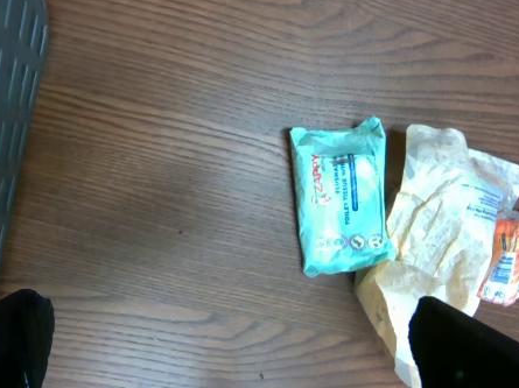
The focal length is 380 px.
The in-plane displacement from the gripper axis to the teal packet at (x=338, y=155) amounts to 4 inches to the right and 2 inches down.
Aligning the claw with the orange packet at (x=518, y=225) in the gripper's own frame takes 9 inches to the right and 4 inches down.
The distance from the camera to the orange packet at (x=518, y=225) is 12 inches.
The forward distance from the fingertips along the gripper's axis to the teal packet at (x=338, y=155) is 8 inches.
